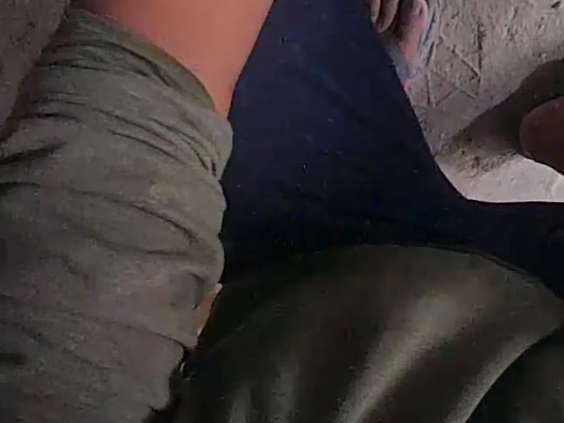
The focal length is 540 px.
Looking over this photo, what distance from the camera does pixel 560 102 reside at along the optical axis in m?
0.53

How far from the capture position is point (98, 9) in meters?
0.20

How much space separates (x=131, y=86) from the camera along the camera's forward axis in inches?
7.47

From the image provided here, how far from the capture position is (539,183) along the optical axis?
67.8cm

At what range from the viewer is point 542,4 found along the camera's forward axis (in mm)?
515

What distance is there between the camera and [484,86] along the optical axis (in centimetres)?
59.9

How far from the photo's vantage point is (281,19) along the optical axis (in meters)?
0.30
